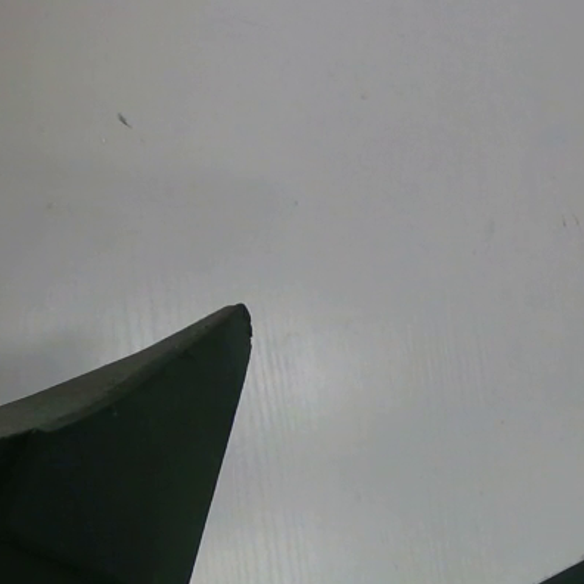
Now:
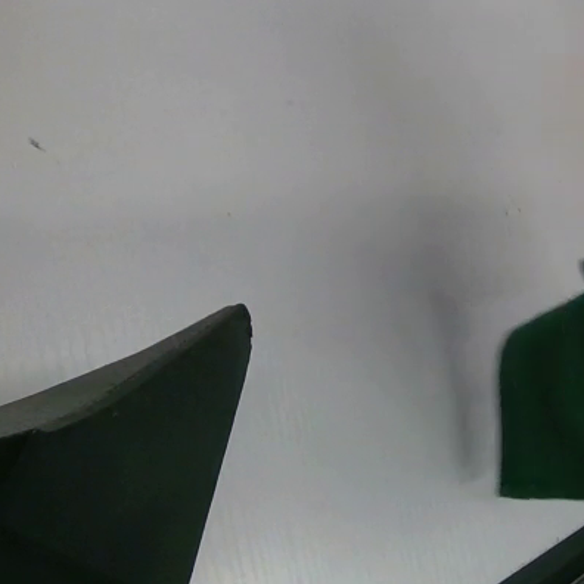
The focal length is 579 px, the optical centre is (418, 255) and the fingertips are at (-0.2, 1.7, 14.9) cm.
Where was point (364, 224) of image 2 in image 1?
[421, 221]
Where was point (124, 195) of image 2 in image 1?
[199, 176]
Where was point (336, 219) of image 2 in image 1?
[395, 213]
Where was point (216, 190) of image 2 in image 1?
[282, 178]
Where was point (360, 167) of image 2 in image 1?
[422, 164]
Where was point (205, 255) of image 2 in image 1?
[267, 241]
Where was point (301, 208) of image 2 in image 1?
[361, 201]
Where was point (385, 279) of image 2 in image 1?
[437, 277]
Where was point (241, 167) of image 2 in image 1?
[308, 157]
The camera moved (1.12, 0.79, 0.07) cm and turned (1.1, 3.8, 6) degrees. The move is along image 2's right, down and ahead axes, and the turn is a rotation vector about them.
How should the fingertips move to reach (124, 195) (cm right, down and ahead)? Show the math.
In image 1: (199, 176)
Lens distortion: small
With the camera's turn undone = (199, 176) rotated by (-1.1, -3.8, -6) degrees = (148, 211)
Shift in x = 148 - 124 = 24 px
Pixels from centre = 148 - 418 = -270 px
Depth = (focal length × move right - pixels from centre × move ahead) / shift = (579 × 1.12 - (-270) × 0.07) / 24 = (648.48 - (-18.9)) / 24 = 667.38 / 24 = 27.8 cm
Right of the camera = (x - centre x) × depth / focal length = (124 - 418) × 27.8 / 579 = -14.1 cm
Down from the camera = (y - centre y) × depth / focal length = (195 - 255) × 27.8 / 579 = -2.9 cm
From the fingertips = (right, down, depth) - fingertips = (-14.1, -2.9, 27.8) - (-0.2, 1.7, 14.9) = (-13.9, -4.6, 12.9) cm
Between the fingers? no
